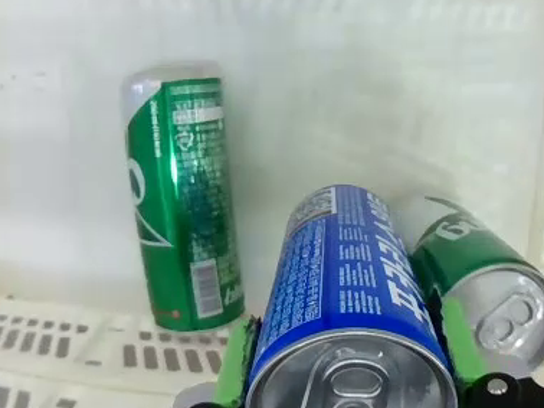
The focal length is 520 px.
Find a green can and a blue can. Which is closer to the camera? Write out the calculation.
Green can: at (182, 206), depth ≈ 24.1 cm
Blue can: at (356, 315), depth ≈ 10.5 cm
Compare the depths: 10.5 < 24.1
Answer: blue can
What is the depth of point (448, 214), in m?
0.242
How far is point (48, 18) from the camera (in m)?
0.274
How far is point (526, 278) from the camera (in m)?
0.176
